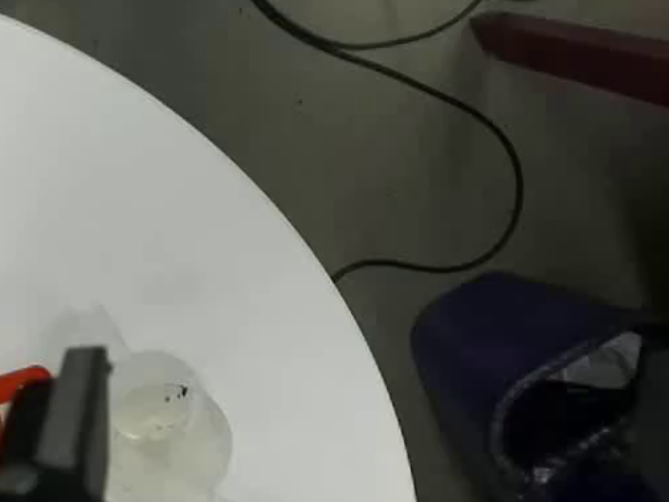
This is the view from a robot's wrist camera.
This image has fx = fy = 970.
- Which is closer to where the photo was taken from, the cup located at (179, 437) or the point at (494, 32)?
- Between the cup located at (179, 437) and the point at (494, 32), the one that comes first in depth is the cup located at (179, 437).
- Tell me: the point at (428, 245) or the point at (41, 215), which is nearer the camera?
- When the point at (428, 245) and the point at (41, 215) are compared by distance to the camera, the closer is the point at (41, 215).
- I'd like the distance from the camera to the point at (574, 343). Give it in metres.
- The z-distance from the camera to the point at (574, 343) is 1.128 metres.
